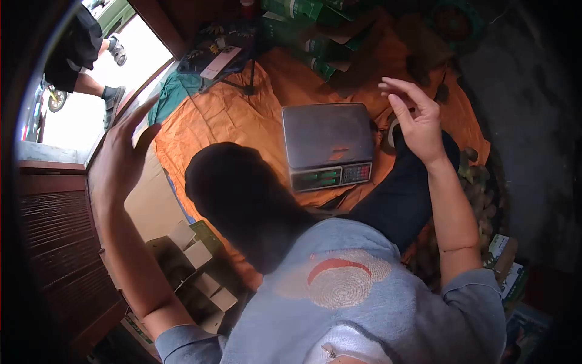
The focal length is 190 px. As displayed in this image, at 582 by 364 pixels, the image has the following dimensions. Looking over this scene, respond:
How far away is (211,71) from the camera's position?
0.492m

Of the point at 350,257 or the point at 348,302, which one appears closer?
the point at 348,302

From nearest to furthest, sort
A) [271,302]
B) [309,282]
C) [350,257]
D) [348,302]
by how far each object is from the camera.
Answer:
[348,302]
[271,302]
[309,282]
[350,257]

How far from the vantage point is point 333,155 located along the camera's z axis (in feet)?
2.154

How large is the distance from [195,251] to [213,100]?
61.5cm

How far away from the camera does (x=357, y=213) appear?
1.529 ft

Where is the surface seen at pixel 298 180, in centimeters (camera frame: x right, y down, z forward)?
(-2.2, -0.2, 67.7)

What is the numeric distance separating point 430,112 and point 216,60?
0.653 meters

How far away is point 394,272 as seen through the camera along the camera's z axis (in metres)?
0.212

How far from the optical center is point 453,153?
1.109ft

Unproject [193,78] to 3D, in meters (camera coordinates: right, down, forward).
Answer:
(-0.529, -0.485, 0.670)

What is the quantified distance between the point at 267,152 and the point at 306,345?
66.3cm

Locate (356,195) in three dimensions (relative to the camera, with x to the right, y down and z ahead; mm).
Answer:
(220, 62, 775)

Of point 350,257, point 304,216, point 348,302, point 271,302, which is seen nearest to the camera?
point 348,302

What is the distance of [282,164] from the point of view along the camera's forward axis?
0.723 metres

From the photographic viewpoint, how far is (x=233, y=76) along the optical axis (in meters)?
0.695

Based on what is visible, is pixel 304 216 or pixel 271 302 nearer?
pixel 271 302

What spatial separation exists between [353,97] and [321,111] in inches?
8.79

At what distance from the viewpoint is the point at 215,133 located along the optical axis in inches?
27.53

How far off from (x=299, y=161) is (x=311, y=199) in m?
0.164

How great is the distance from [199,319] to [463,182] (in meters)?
1.458

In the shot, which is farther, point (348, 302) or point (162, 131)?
point (162, 131)

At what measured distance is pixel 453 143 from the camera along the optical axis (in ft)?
1.103
